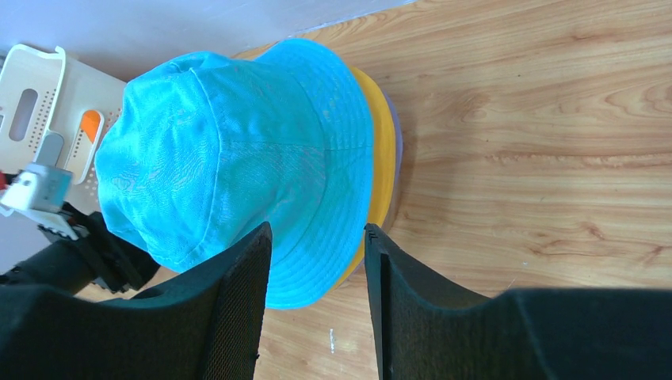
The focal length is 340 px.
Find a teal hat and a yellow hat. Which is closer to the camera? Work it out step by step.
Teal hat: pixel (238, 158), depth ≈ 20.3 cm
Yellow hat: pixel (381, 158), depth ≈ 28.6 cm
Depths: 20.3 < 28.6
Answer: teal hat
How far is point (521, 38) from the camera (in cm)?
33.4
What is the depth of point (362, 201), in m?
0.274
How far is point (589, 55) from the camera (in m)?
0.298
